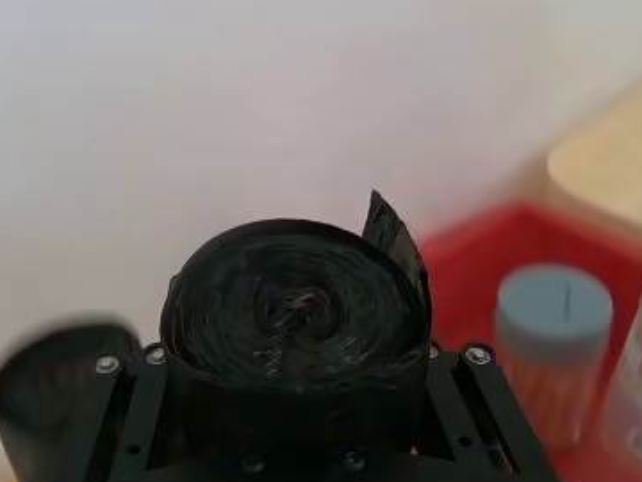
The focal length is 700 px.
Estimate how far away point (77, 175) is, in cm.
26.2
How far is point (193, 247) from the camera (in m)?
0.31
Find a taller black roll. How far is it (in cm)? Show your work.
Position in the image: (293, 320)
Edge pixels: (161, 330), (430, 319)
Size in pixels = √((430 - 161)² + (330 - 319)²) = 269 px
True size ≈ 5.2 cm
Distance = focal length · true size / size in pixels = 700 · 5.2 / 269 = 13.5 cm
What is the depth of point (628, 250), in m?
0.36
